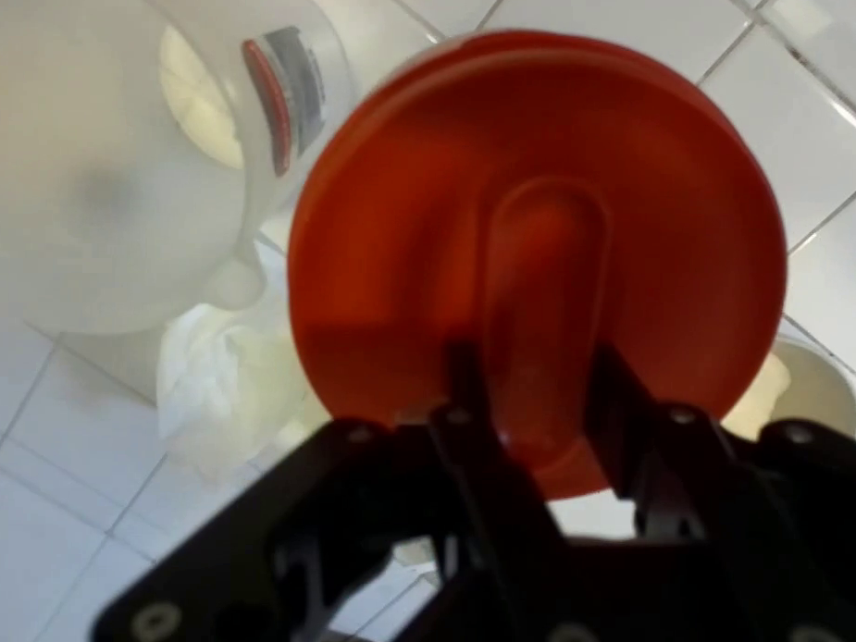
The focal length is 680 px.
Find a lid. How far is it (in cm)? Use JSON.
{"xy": [538, 216], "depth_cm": 14.0}
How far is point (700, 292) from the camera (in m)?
0.157
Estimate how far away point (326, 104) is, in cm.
32.6
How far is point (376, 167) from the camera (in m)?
0.143
